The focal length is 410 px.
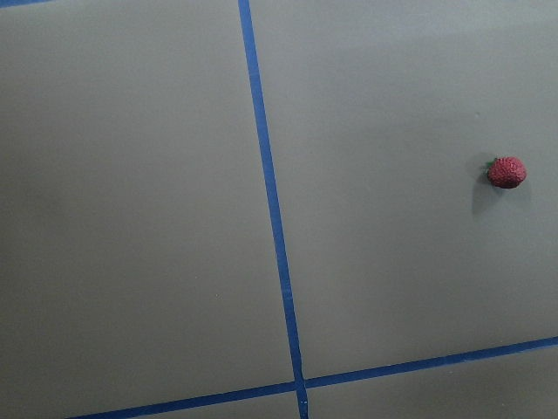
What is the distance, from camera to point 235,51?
371 mm

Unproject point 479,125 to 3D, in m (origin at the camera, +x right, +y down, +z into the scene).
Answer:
(0.191, -0.083, 0.388)

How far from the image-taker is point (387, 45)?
1.239 ft

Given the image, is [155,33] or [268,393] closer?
[155,33]

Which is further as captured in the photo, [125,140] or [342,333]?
[342,333]

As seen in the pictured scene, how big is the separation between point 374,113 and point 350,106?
0.92 inches

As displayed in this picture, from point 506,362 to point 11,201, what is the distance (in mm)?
505

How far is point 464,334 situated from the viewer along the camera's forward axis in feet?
1.329

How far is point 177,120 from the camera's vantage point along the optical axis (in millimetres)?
374

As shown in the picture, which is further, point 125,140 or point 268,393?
point 268,393

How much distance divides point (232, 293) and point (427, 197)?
0.210m

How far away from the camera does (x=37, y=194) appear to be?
37.3 centimetres

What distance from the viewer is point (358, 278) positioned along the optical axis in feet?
1.296

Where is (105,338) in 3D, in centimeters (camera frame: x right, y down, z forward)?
(-16.6, 12.1, 38.8)

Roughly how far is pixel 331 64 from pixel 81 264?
0.982 feet

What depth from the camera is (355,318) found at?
0.398 meters

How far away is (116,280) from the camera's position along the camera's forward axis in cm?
38.4

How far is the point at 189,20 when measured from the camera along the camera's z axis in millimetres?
367

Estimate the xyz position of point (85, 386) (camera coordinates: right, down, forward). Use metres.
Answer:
(-0.187, 0.168, 0.391)

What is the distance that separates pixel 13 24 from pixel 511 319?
547mm

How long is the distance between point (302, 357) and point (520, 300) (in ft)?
0.740
